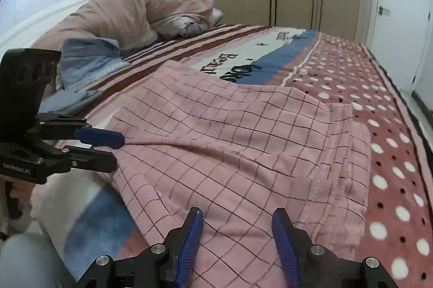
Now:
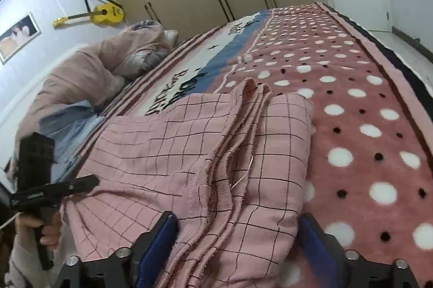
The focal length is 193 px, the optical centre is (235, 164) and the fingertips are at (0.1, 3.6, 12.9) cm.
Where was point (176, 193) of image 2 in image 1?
[282, 172]
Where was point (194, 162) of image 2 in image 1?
[302, 151]
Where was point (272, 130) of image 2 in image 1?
[356, 148]
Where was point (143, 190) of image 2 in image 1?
[239, 157]
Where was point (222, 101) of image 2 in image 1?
[322, 108]
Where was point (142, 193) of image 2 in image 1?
[237, 159]
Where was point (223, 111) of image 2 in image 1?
[323, 118]
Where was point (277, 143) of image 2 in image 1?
[360, 158]
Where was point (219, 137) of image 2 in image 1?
[326, 140]
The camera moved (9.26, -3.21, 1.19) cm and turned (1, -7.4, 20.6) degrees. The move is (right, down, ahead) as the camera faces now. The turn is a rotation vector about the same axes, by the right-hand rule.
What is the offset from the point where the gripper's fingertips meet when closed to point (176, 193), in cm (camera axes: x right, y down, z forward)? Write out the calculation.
In image 1: (282, 172)
Lens distortion: small
Without the rotation = (282, 172) rotated by (-1, 7.4, -20.6) degrees = (309, 153)
Disparity in x = 309 − 176 = 133 px
Pixels from centre = 309 − 235 = 74 px
Depth = (focal length × move right − pixels from centre × move ahead) / disparity = (193 × 9.26 − 74 × 1.19) / 133 = (1787.18 − 88.06) / 133 = 1699.12 / 133 = 12.8 cm
Right of the camera ≈ -4.1 cm
Down from the camera ≈ 2.0 cm
Offset = (right, down, depth) − fingertips = (-4.1, 2.0, 12.8) − (0.1, 3.6, 12.9) = (-4.2, -1.6, -0.1) cm
If I closed now, would that point be between the fingertips? maybe
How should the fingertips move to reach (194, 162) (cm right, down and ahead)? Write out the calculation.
In image 1: (302, 151)
Lens distortion: small
Without the rotation = (302, 151) rotated by (-1, 7.4, -20.6) degrees = (322, 125)
Disparity in x = 322 − 194 = 128 px
Pixels from centre = 322 − 235 = 87 px
Depth = (focal length × move right − pixels from centre × move ahead) / disparity = (193 × 9.26 − 87 × 1.19) / 128 = (1787.18 − 103.53) / 128 = 1683.65 / 128 = 13.2 cm
Right of the camera = (x − centre x) × depth / focal length = (194 − 235) × 13.2 / 193 = -2.8 cm
Down from the camera = (y − centre y) × depth / focal length = (162 − 164) × 13.2 / 193 = -0.1 cm
Offset = (right, down, depth) − fingertips = (-2.8, -0.1, 13.2) − (0.1, 3.6, 12.9) = (-2.9, -3.7, 0.3) cm
If I closed now, would that point be between the fingertips? no
